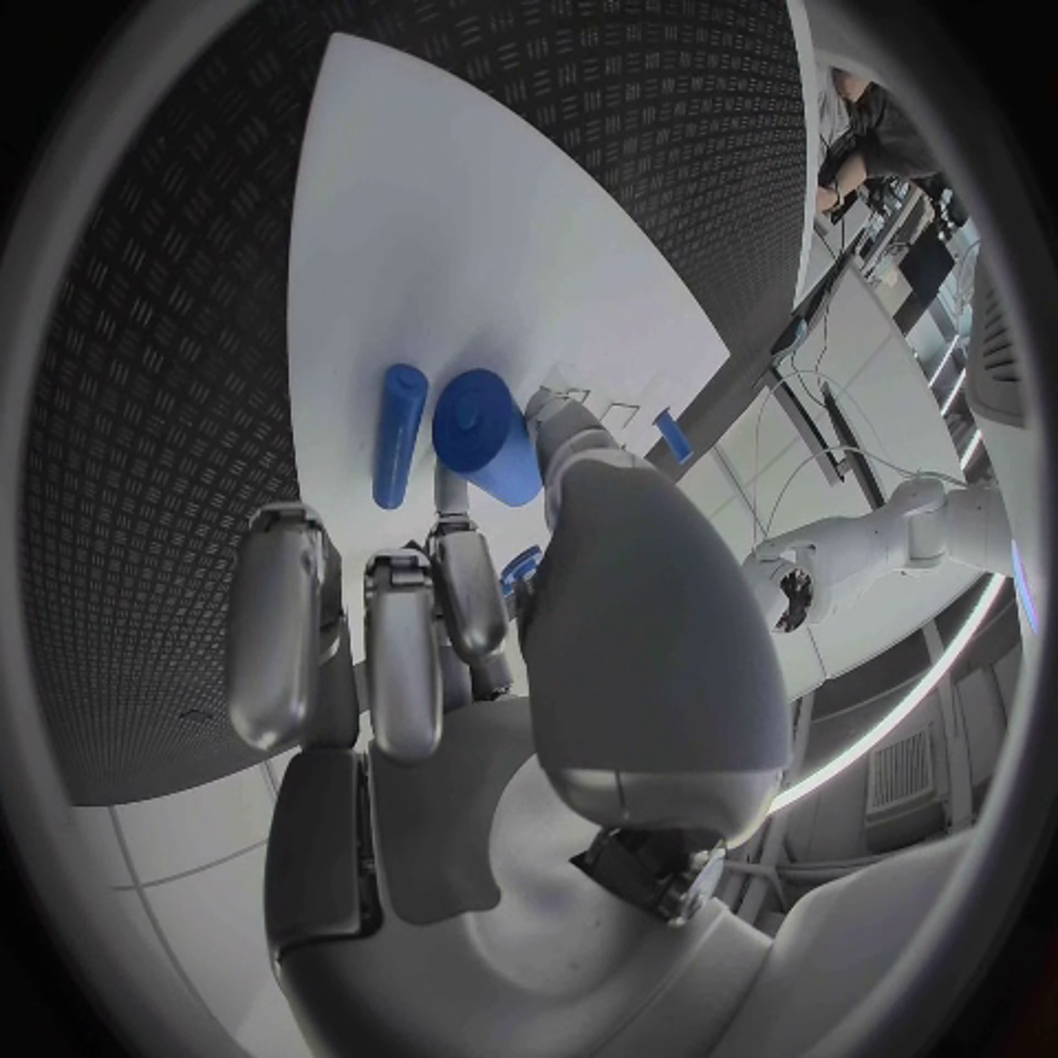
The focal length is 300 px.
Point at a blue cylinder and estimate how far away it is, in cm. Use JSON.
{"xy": [406, 386], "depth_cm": 8.1}
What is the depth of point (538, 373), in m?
0.131
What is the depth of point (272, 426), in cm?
7.4
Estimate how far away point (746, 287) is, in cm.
18.3
